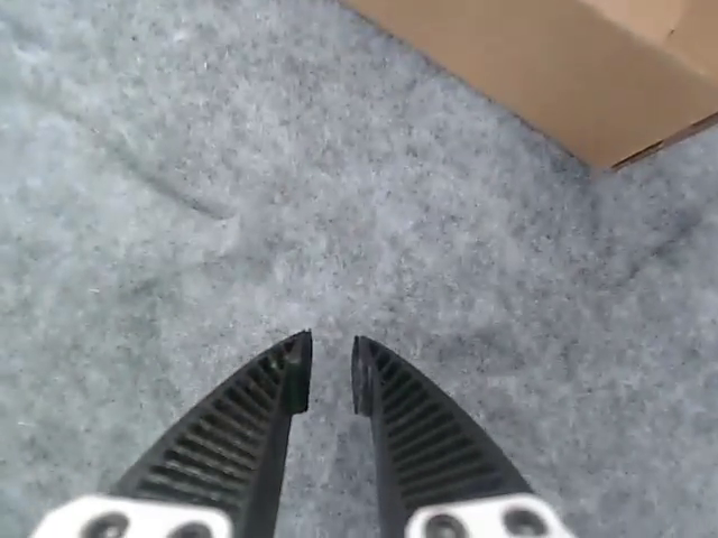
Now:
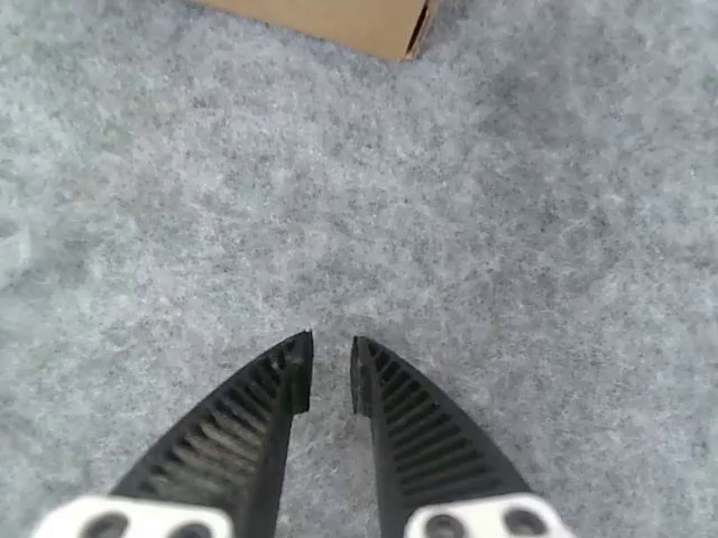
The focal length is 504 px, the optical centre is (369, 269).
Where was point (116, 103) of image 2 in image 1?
[342, 130]
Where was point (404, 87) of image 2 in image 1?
[593, 194]
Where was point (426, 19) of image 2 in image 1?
[653, 149]
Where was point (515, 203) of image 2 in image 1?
[664, 330]
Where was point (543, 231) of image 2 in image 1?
[683, 364]
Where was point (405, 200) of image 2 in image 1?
[566, 295]
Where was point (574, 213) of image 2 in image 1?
[715, 357]
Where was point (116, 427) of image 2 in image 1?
hidden
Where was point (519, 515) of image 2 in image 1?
on the gripper
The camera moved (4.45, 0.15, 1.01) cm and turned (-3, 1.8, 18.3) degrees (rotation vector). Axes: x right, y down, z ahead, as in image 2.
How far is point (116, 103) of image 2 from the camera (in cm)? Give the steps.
Same point in image 1: (342, 130)
Lens distortion: small
Without the rotation = (342, 130) rotated by (3, -1.8, -18.3) degrees = (278, 120)
Shift in x = 278 - 116 = 162 px
Pixels from centre = 278 - 369 = -91 px
Depth = (focal length * move right - pixels from centre * move ahead) / shift = (504 * 4.45 - (-91) * 1.01) / 162 = (2242.8 - (-91.91)) / 162 = 2334.71 / 162 = 14.4 cm
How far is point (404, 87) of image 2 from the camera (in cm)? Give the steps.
Same point in image 1: (593, 194)
Lens distortion: small
Without the rotation = (593, 194) rotated by (3, -1.8, -18.3) degrees = (538, 104)
Shift in x = 538 - 404 = 134 px
Pixels from centre = 538 - 369 = 169 px
Depth = (focal length * move right - pixels from centre * move ahead) / shift = (504 * 4.45 - 169 * 1.01) / 134 = (2242.8 - 170.69) / 134 = 2072.11 / 134 = 15.5 cm
